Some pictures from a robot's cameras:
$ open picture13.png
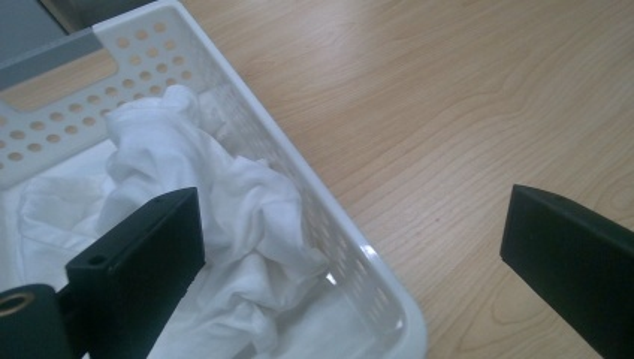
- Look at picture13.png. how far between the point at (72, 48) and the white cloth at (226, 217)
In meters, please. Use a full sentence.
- The 3D distance between the point at (72, 48) and the white cloth at (226, 217) comes to 0.18 m.
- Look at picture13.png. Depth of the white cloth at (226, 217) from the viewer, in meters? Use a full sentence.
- Judging by eye, the white cloth at (226, 217) is 0.18 m from the camera.
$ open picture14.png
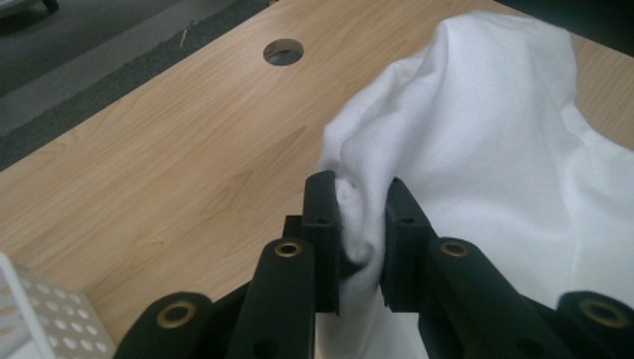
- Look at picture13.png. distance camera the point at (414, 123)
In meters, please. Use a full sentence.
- Relative to the camera, the point at (414, 123) sits at a depth of 0.27 m.
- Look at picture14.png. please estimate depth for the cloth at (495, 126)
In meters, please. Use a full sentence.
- In camera coordinates, the cloth at (495, 126) has a depth of 0.10 m.
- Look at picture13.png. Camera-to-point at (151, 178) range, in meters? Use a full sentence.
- The point at (151, 178) has a depth from the camera of 0.16 m.
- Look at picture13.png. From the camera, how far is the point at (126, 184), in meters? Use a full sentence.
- The depth at the point at (126, 184) is 0.16 m.
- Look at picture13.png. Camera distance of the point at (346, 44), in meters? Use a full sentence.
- The z-distance from the camera to the point at (346, 44) is 0.33 m.
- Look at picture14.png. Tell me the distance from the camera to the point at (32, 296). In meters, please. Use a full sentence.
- The depth of the point at (32, 296) is 0.18 m.
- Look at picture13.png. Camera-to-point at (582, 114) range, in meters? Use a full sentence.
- The distance from the camera to the point at (582, 114) is 0.26 m.
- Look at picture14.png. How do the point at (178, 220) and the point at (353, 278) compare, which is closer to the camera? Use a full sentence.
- When the point at (178, 220) and the point at (353, 278) are compared by distance to the camera, the closer is the point at (353, 278).
